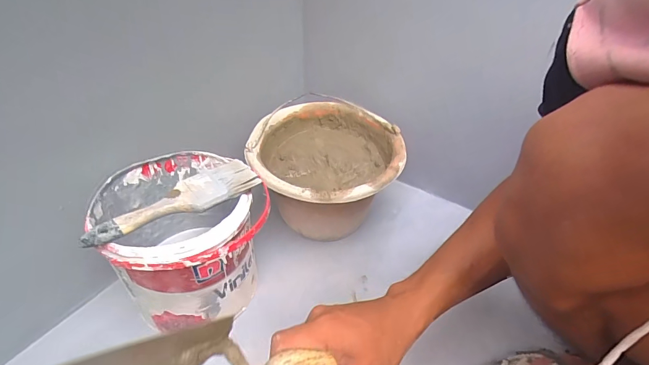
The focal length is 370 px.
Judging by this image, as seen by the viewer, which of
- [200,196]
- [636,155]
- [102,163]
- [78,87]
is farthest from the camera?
[102,163]

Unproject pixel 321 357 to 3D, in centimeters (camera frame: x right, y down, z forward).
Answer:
(-0.3, 15.2, 31.8)

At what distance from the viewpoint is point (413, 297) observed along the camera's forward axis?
35.3 cm

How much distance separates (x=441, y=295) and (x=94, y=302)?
0.485 metres

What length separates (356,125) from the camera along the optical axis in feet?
2.193

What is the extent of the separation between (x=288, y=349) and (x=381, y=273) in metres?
0.317

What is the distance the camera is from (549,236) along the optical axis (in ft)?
0.593

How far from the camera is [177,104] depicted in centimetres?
56.3

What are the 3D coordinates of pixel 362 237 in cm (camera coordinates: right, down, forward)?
(6.8, 9.7, 65.3)

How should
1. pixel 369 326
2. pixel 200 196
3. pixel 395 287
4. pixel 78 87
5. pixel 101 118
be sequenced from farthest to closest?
pixel 101 118
pixel 78 87
pixel 200 196
pixel 395 287
pixel 369 326

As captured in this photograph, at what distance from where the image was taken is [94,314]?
1.730ft

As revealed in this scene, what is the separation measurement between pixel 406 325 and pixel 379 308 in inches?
1.17

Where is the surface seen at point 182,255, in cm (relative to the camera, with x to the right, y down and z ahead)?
(-15.4, 7.8, 39.5)

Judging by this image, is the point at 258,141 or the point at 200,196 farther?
the point at 258,141

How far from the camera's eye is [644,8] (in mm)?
185

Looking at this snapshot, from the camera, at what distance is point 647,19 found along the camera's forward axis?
0.185 metres

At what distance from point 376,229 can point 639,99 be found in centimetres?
51.2

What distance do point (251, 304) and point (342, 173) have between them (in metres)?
0.248

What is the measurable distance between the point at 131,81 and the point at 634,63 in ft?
1.730

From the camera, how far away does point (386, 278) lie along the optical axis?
1.945ft

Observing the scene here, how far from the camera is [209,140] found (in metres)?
0.664

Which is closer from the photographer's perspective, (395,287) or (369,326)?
(369,326)

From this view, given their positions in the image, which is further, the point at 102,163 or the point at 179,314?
the point at 102,163
